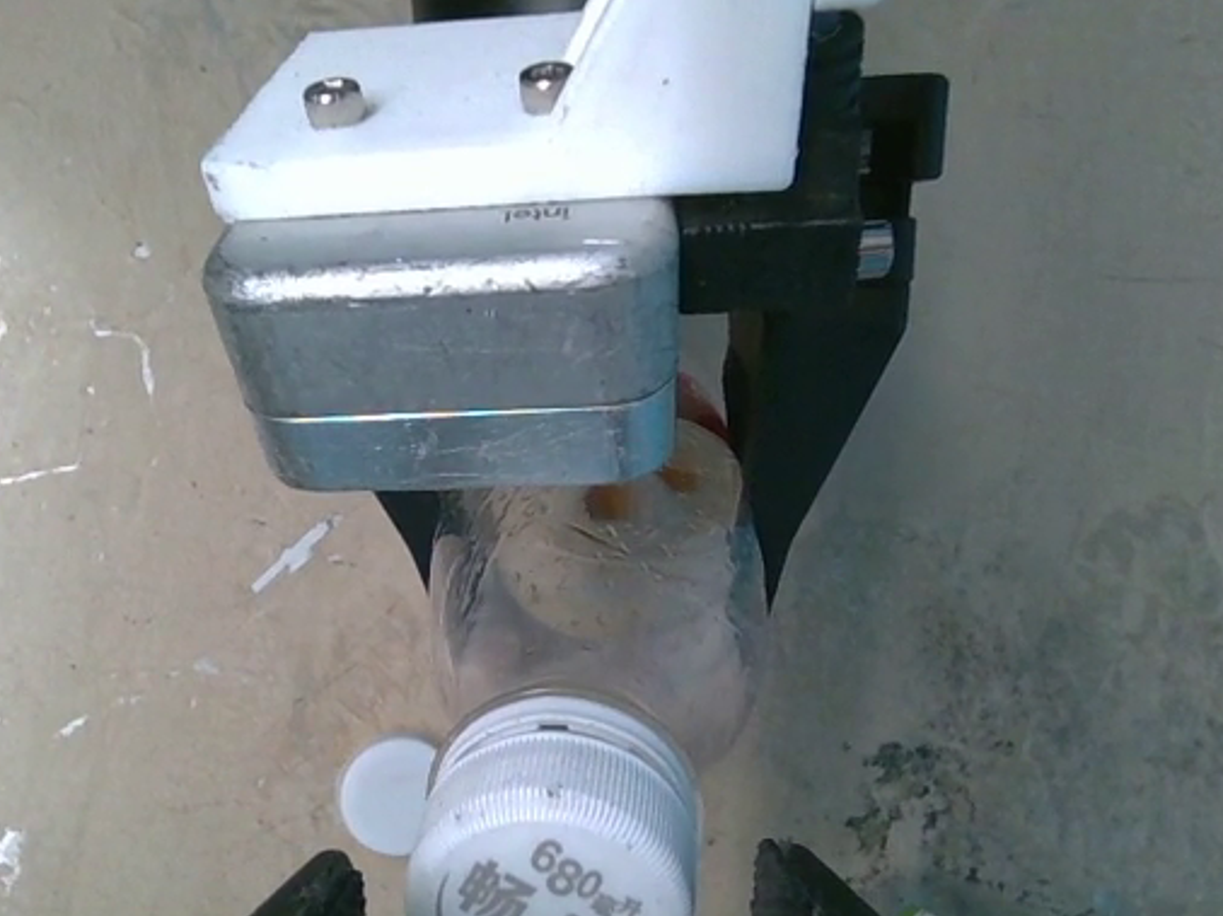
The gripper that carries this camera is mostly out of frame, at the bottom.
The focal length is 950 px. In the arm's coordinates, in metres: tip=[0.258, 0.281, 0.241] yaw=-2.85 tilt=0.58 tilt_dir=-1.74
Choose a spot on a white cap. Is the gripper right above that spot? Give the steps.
White cap: pixel (554, 861)
Going straight down, the gripper lands at: (561, 894)
Gap right in the image ~ -0.002 m
Gap up in the image ~ 0.005 m
Image right, in the arm's axes = (cos(yaw), sin(yaw)) = (cos(-2.85), sin(-2.85)) = (-0.958, -0.287)
Image up, in the arm's axes = (-sin(yaw), cos(yaw)) = (0.287, -0.958)
Move = gap right * image right + gap up * image up = -0.002 * (-0.958, -0.287) + 0.005 * (0.287, -0.958) = (0.003, -0.004) m
Goal = tip + move = (0.258, 0.281) + (0.003, -0.004) = (0.261, 0.277) m
Distance to move = sqrt(0.003**2 + (-0.004)**2) = 0.005 m
Lined up (within 0.02 m)? 0.005 < 0.02, so yes
